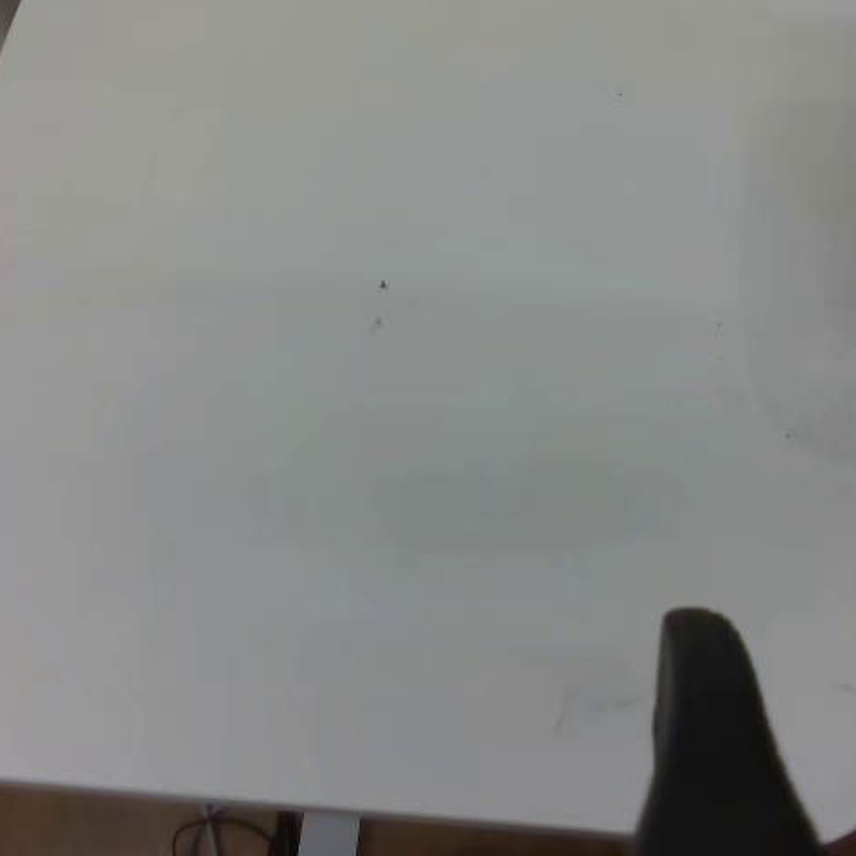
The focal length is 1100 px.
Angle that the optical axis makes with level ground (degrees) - 63 deg
